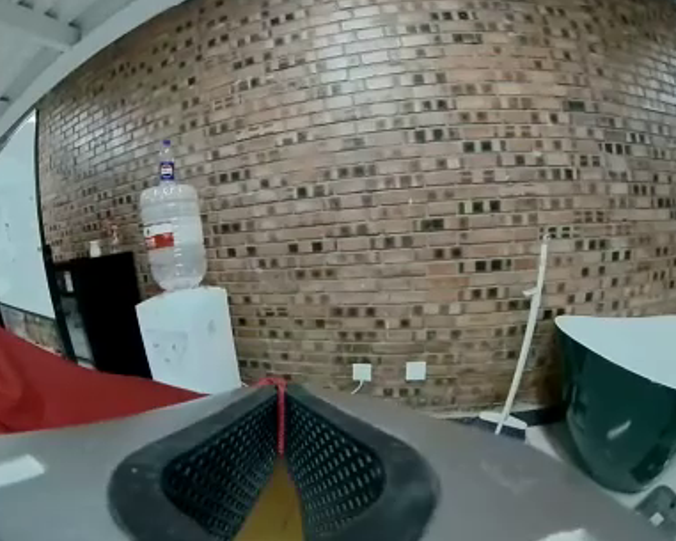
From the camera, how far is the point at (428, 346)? 121.6 cm
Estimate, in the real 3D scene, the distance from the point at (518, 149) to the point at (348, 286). 93.4 cm
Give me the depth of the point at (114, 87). 107.1 cm
